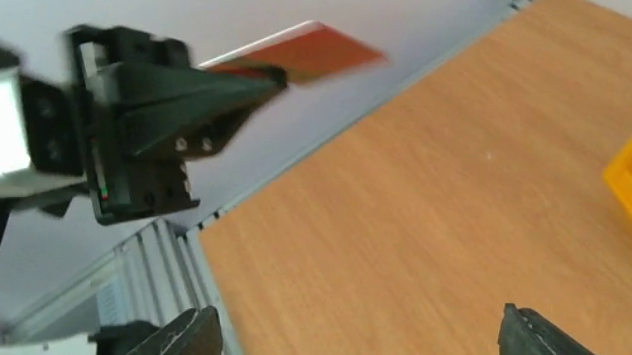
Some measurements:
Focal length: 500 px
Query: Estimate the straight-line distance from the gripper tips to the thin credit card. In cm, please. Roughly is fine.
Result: Around 15 cm.
